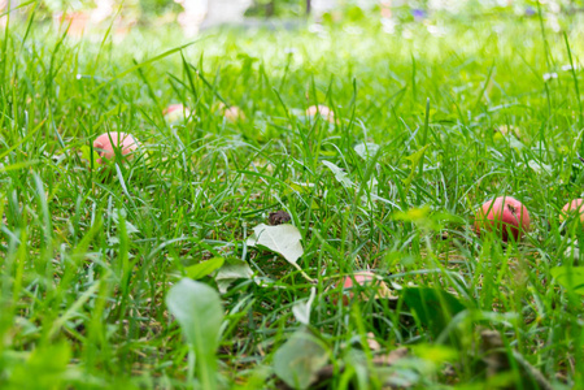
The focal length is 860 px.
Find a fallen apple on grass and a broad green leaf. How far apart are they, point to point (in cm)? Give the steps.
Fallen apple on grass: at (362, 285), depth: about 79.5 cm
Broad green leaf: at (432, 307), depth: about 74.6 cm
Offset across the image: about 5.9 cm
Depth offset = 79.5 - 74.6 = 4.9 cm
Total distance = sqrt(offset across the image^2 + depth offset^2) = sqrt(5.9^2 + 4.9^2) = 7.7 cm
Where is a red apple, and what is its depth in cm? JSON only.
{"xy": [504, 217], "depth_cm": 92.4}
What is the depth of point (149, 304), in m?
0.784
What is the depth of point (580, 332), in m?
0.701
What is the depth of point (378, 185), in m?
0.998
